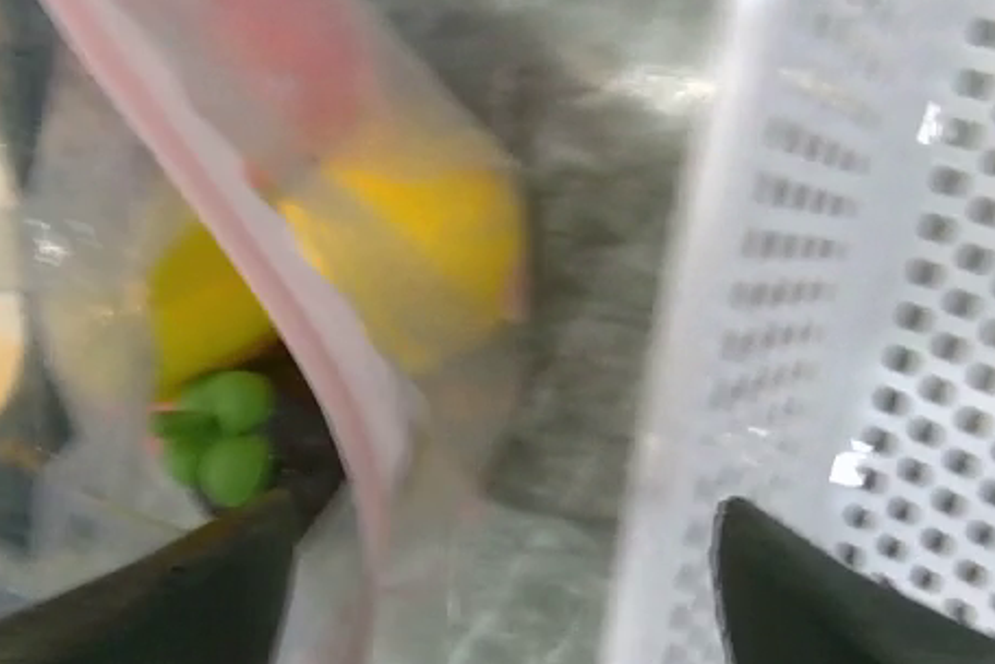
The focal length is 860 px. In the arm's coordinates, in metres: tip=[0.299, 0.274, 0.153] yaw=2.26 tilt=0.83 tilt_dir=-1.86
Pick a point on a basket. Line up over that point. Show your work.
Basket: pixel (950, 219)
Where the gripper would land: (748, 392)
Error right in the image: about 0.051 m
Error up in the image: about 0.051 m
Image right, in the arm's axes = (cos(yaw), sin(yaw)) = (cos(2.26), sin(2.26)) = (-0.636, 0.772)
Image up, in the arm's axes = (-sin(yaw), cos(yaw)) = (-0.772, -0.636)
Move = error right * image right + error up * image up = 0.051 * (-0.636, 0.772) + 0.051 * (-0.772, -0.636) = (-0.072, 0.007) m
Target = tip + move = (0.299, 0.274) + (-0.072, 0.007) = (0.227, 0.281) m
Distance to move = sqrt((-0.072)^2 + 0.007^2) = 0.072 m
Already lined up (within 0.02 m)? 0.072 >= 0.02, so no
